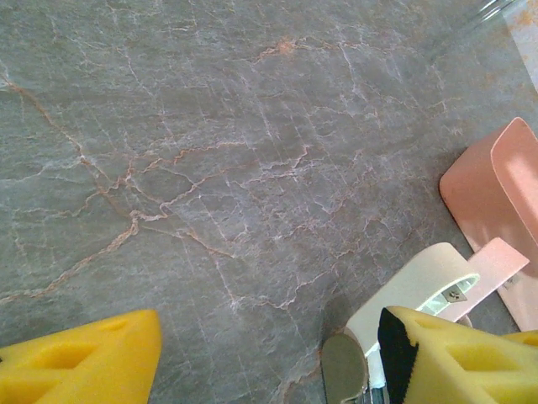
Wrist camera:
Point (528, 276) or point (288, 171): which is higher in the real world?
point (528, 276)

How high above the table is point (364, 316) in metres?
~0.029 m

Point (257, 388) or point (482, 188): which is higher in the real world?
point (482, 188)

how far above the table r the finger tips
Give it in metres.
~0.046 m

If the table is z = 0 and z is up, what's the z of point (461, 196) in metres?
~0.016 m

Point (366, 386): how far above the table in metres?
~0.023 m

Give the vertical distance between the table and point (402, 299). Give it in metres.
~0.049 m

